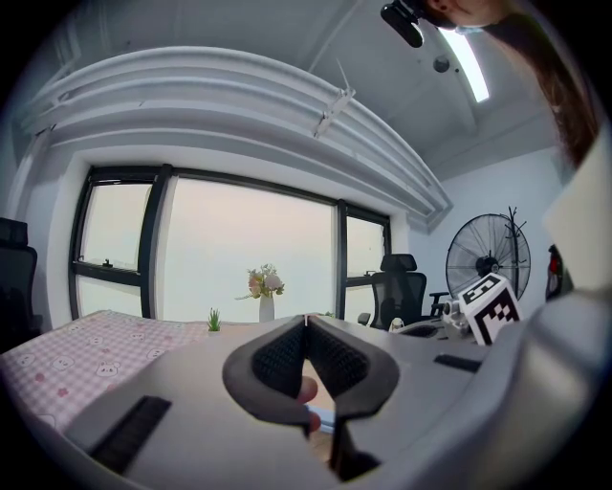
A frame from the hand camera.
Distance from camera: which is greater, point (350,134) or point (343,269)?
A) point (343,269)
B) point (350,134)
Answer: A) point (343,269)
depth of point (399,314)
A) 1.120 meters
B) 0.750 meters
Answer: A) 1.120 meters
What's the z-distance of point (348,166) from the camera?
A) 7.484 meters
B) 4.130 meters
C) 2.279 meters
D) 1.257 meters
Answer: D) 1.257 meters
Is it the case that point (235,327) lies farther from the camera than point (193,202)?
A) Yes
B) No
Answer: B) No
What's the distance to point (269,214) from the camera position?
A) 2.054 meters
B) 1.257 meters
Answer: B) 1.257 meters
